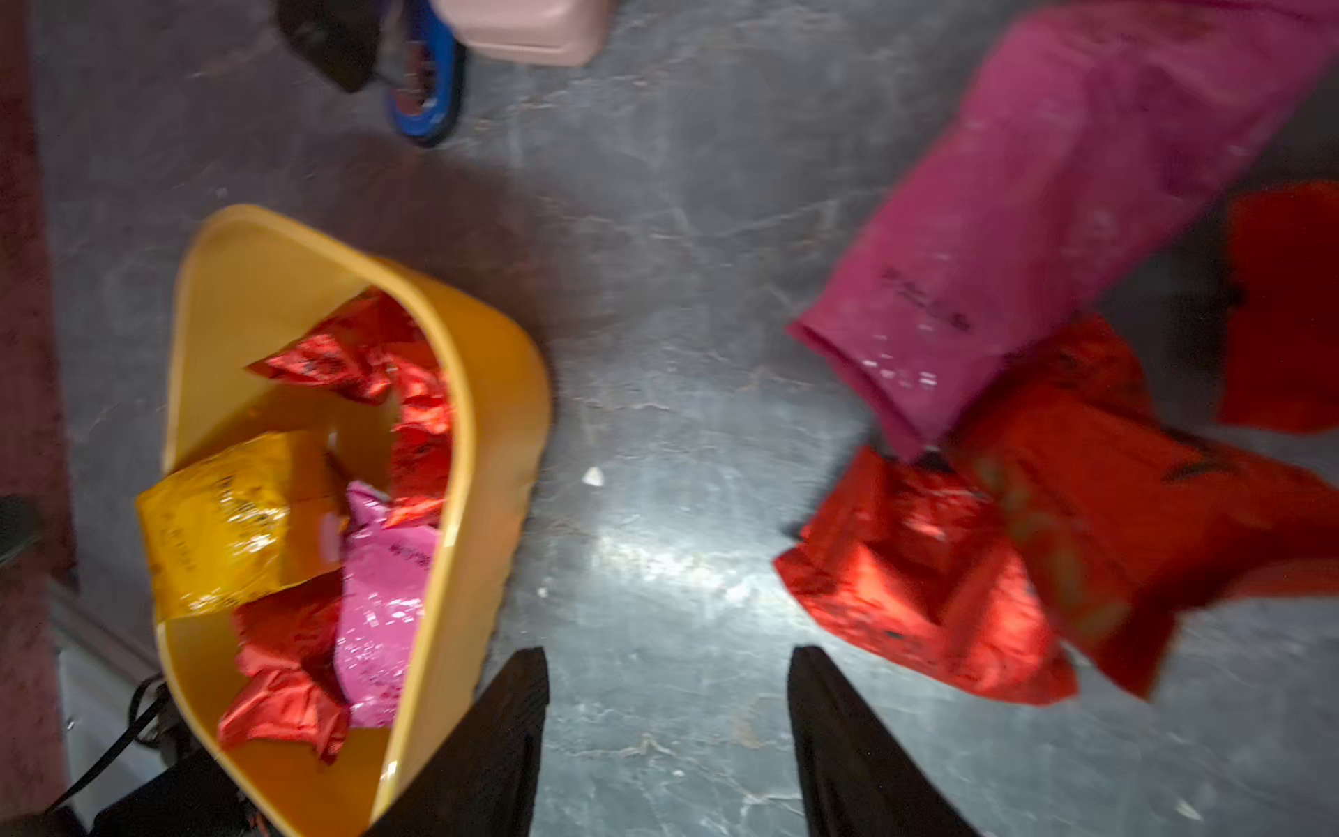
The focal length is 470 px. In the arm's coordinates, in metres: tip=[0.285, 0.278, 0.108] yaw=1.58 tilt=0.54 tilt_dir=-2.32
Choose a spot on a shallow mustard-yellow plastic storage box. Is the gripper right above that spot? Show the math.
Shallow mustard-yellow plastic storage box: pixel (267, 274)
Spot straight below the gripper: (763, 528)
Error right in the picture ≈ -0.211 m
Error up in the picture ≈ 0.096 m
Picture right, in the arm's axes = (cos(yaw), sin(yaw)) = (cos(1.58), sin(1.58)) = (-0.009, 1.000)
Picture up, in the arm's axes = (-sin(yaw), cos(yaw)) = (-1.000, -0.009)
Move = error right * picture right + error up * picture up = -0.211 * (-0.009, 1.000) + 0.096 * (-1.000, -0.009) = (-0.094, -0.212) m
New position = tip + move = (0.285, 0.278) + (-0.094, -0.212) = (0.191, 0.066) m
Length of the move = sqrt((-0.094)^2 + (-0.212)^2) = 0.232 m
Lined up (within 0.02 m)? 0.232 >= 0.02, so no
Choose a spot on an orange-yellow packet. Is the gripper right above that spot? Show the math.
Orange-yellow packet: pixel (239, 521)
Spot straight below the gripper: (763, 528)
Error right in the picture ≈ -0.192 m
Error up in the picture ≈ 0.002 m
Picture right, in the arm's axes = (cos(yaw), sin(yaw)) = (cos(1.58), sin(1.58)) = (-0.009, 1.000)
Picture up, in the arm's axes = (-sin(yaw), cos(yaw)) = (-1.000, -0.009)
Move = error right * picture right + error up * picture up = -0.192 * (-0.009, 1.000) + 0.002 * (-1.000, -0.009) = (0.000, -0.192) m
New position = tip + move = (0.285, 0.278) + (0.000, -0.192) = (0.285, 0.086) m
Length of the move = sqrt(0.000^2 + (-0.192)^2) = 0.192 m
Lined up (within 0.02 m)? 0.192 >= 0.02, so no
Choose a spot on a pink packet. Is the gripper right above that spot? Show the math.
Pink packet: pixel (1127, 100)
Spot straight below the gripper: (763, 528)
Error right in the picture ≈ 0.087 m
Error up in the picture ≈ 0.116 m
Picture right, in the arm's axes = (cos(yaw), sin(yaw)) = (cos(1.58), sin(1.58)) = (-0.009, 1.000)
Picture up, in the arm's axes = (-sin(yaw), cos(yaw)) = (-1.000, -0.009)
Move = error right * picture right + error up * picture up = 0.087 * (-0.009, 1.000) + 0.116 * (-1.000, -0.009) = (-0.117, 0.086) m
New position = tip + move = (0.285, 0.278) + (-0.117, 0.086) = (0.168, 0.364) m
Length of the move = sqrt((-0.117)^2 + 0.086^2) = 0.145 m
Lined up (within 0.02 m)? 0.145 >= 0.02, so no
